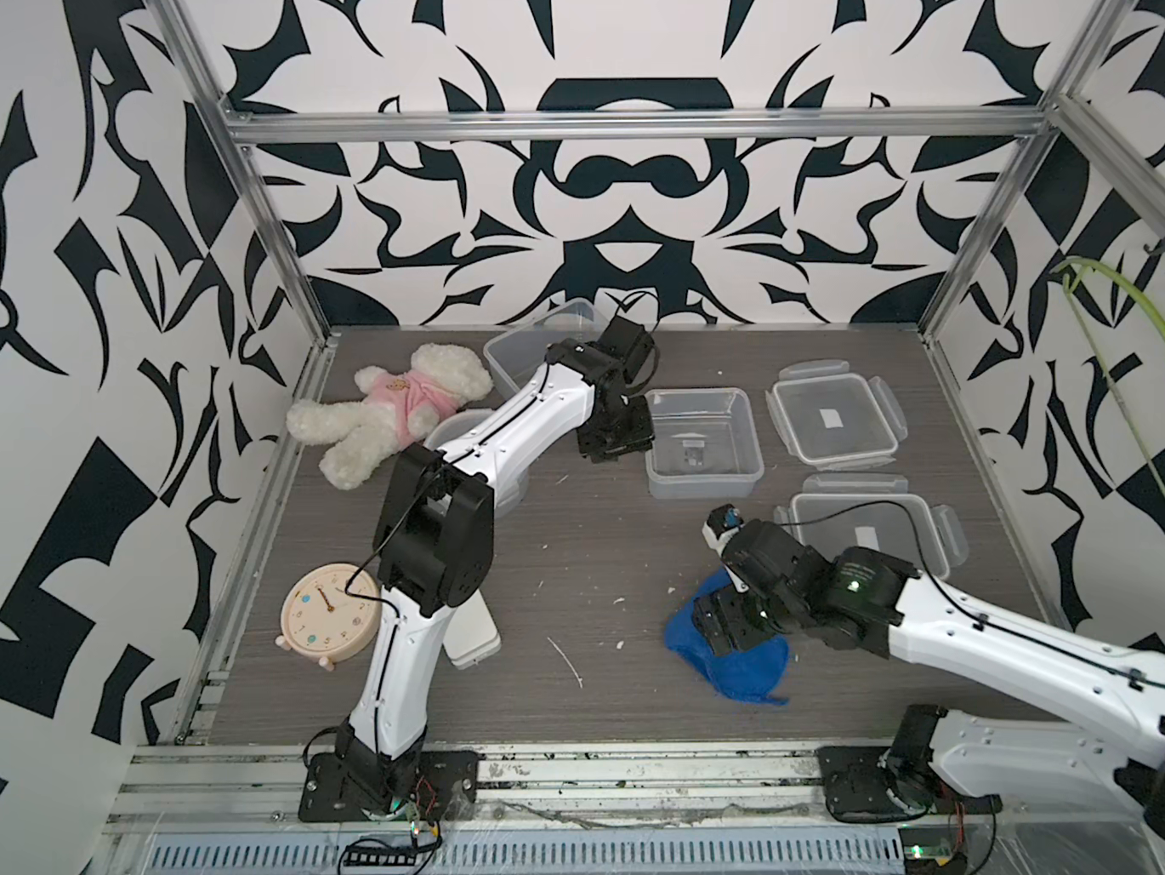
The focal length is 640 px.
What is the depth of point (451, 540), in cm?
54.0
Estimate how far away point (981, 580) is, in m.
0.924
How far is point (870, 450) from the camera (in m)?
1.048
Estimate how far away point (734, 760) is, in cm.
78.4
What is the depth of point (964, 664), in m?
0.504
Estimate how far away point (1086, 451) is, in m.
0.886
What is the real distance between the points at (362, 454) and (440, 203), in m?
0.430
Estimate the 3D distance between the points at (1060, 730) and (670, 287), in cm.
85.4
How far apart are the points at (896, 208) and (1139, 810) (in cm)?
87.2
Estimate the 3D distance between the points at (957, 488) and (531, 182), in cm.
83.4
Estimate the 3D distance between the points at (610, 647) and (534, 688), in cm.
11.1
